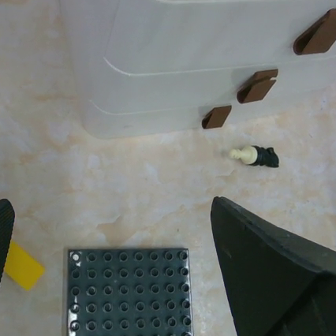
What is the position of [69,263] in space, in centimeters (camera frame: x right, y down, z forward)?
(-9.8, 9.5, 32.9)

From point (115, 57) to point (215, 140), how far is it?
0.224 meters

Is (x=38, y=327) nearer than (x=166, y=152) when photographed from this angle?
Yes

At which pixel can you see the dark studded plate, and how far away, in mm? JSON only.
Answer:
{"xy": [129, 300], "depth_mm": 340}

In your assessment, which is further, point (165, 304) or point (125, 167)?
point (125, 167)

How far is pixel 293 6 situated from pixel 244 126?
0.241 metres

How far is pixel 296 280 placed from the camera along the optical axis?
0.287ft

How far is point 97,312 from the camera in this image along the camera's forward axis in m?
0.327

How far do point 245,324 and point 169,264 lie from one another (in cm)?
25.1

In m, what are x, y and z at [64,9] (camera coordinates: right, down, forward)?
(-0.120, -0.184, 0.377)

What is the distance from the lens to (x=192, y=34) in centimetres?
20.4

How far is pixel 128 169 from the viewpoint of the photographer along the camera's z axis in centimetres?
37.9

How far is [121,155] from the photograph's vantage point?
1.248 feet

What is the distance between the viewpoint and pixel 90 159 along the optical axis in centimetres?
36.8

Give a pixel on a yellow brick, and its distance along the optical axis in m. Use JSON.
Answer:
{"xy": [22, 264], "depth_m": 0.300}

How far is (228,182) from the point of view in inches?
16.33

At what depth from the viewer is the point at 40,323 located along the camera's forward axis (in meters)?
0.316

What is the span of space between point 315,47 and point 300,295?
0.203 metres

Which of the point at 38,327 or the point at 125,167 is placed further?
the point at 125,167
